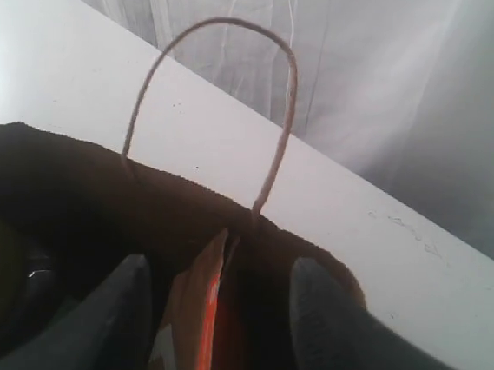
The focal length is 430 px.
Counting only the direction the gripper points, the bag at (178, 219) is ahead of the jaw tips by 11 cm.
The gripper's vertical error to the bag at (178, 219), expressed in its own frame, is 3 cm down.
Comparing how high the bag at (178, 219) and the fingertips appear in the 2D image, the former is higher.
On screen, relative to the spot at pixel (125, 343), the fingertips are higher.
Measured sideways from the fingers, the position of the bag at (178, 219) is 2 cm left.
